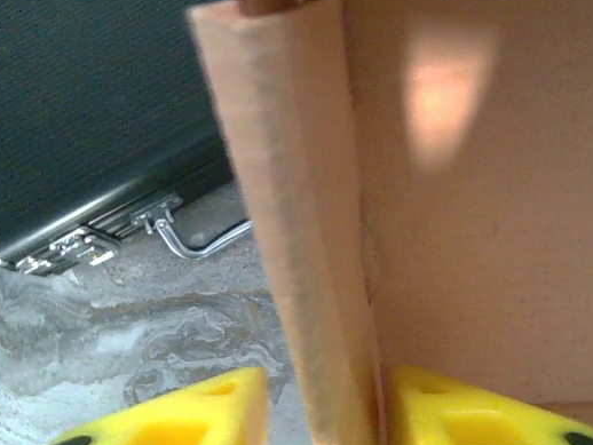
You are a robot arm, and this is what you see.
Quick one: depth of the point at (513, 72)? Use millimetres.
That's 81mm.

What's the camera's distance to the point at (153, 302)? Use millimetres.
Its depth is about 301mm.

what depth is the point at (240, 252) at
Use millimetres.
296mm.

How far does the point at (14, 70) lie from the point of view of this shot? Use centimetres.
Its depth is about 30cm.

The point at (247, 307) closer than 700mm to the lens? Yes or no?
Yes

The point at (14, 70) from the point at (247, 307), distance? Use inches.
It comes to 9in.

